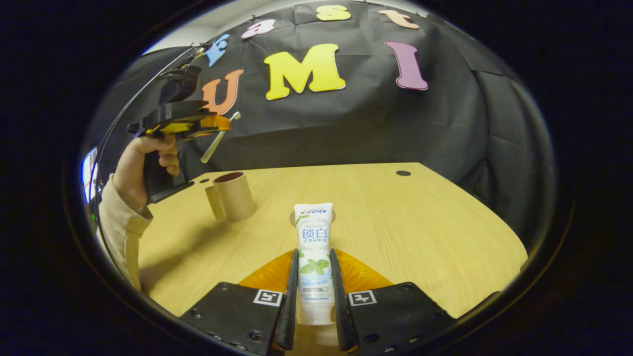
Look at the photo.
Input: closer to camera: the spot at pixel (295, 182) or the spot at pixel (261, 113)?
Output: The spot at pixel (295, 182).
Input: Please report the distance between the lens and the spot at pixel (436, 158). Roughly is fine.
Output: Approximately 53cm.
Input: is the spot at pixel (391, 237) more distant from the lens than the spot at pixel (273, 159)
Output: No.
